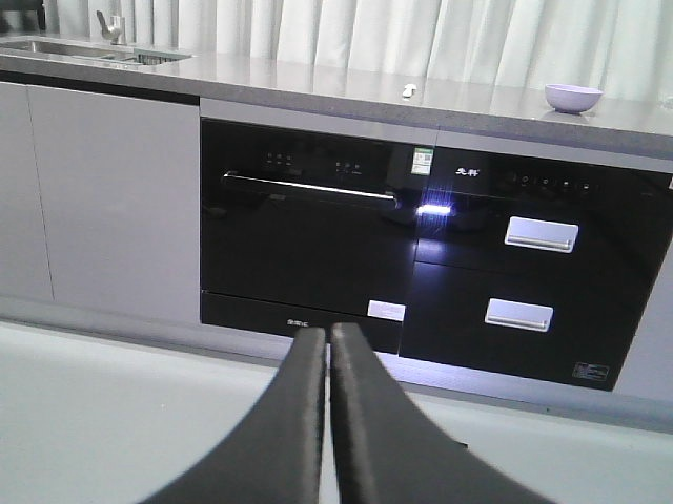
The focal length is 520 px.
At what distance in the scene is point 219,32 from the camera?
183.6 centimetres

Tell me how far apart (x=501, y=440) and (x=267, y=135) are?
997 mm

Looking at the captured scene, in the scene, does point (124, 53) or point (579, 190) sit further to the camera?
point (124, 53)

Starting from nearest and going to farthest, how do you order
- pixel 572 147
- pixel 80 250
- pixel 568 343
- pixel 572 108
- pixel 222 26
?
pixel 572 147, pixel 572 108, pixel 568 343, pixel 80 250, pixel 222 26

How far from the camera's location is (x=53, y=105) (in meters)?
1.332

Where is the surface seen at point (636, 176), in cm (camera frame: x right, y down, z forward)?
(70.3, -11.9, 118.0)

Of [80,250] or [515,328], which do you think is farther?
[80,250]

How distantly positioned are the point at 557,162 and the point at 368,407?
4.078ft

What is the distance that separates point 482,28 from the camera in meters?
1.657

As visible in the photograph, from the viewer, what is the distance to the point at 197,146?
1317 millimetres

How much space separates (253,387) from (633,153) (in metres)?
1.127

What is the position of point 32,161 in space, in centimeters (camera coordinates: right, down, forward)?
(-77.0, -18.3, 140.7)

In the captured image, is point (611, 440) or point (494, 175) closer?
point (494, 175)

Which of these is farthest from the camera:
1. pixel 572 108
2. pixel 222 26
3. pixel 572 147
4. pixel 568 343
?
pixel 222 26

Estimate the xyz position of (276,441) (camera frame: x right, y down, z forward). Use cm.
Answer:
(-0.6, 2.9, 7.1)

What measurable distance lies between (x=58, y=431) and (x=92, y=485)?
20.2 cm

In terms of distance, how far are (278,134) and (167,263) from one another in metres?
0.499

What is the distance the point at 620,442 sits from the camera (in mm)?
1402

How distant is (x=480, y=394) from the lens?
152.3 centimetres

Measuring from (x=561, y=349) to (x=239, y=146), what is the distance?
986 millimetres

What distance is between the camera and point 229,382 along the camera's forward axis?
4.925 feet

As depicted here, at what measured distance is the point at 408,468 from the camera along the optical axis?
0.066 metres

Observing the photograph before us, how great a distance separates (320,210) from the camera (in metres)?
1.328
